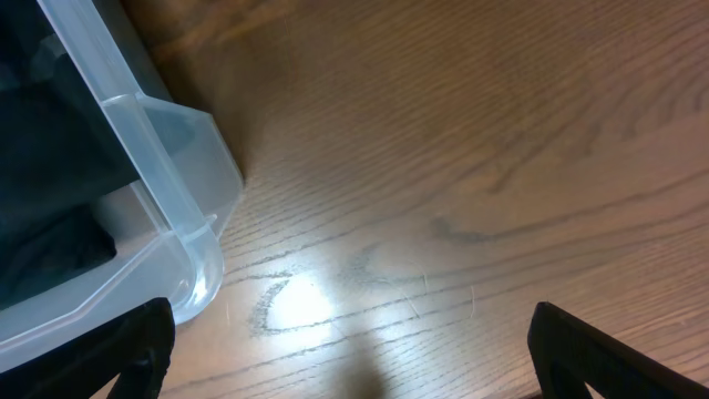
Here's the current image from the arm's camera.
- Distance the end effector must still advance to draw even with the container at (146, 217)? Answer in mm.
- The container at (146, 217): 169 mm.
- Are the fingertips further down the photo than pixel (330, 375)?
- No.
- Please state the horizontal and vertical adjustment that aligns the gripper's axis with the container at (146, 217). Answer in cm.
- Go 15.7 cm left and 5.6 cm down.
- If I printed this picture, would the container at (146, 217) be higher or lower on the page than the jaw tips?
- In the picture, the container at (146, 217) appears higher than the jaw tips.
